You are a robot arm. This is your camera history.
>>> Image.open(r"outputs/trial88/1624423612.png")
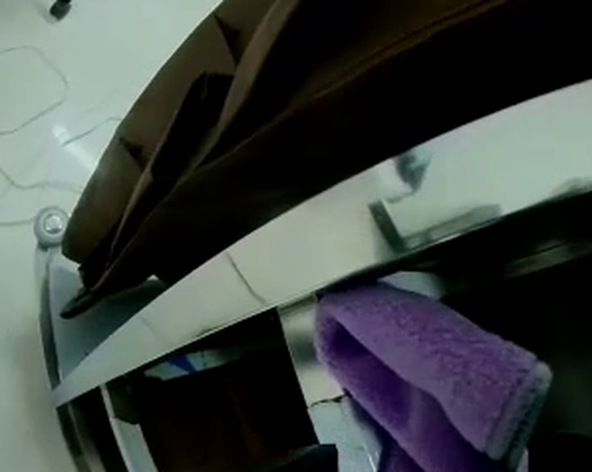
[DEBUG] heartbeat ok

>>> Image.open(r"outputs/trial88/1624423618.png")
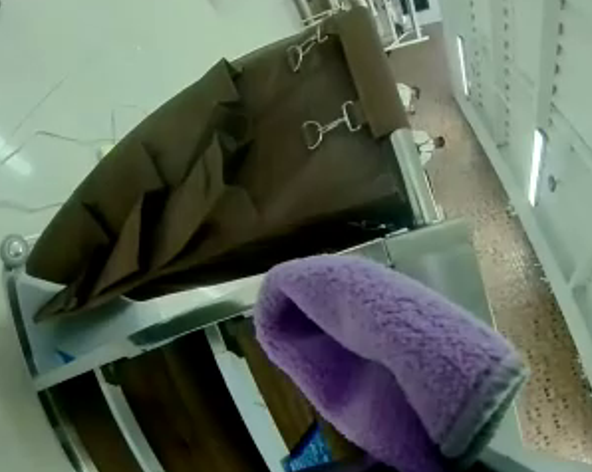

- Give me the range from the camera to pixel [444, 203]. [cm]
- 430.0 cm
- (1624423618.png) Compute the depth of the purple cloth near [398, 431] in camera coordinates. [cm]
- 7.3 cm
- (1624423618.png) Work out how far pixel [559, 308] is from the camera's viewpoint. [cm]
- 269.7 cm
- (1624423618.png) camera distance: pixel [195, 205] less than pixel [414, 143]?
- no
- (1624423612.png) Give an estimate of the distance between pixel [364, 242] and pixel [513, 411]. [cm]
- 6.8 cm
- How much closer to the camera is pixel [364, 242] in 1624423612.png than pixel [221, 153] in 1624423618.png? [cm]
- 25.8 cm
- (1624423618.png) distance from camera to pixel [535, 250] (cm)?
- 324.4 cm
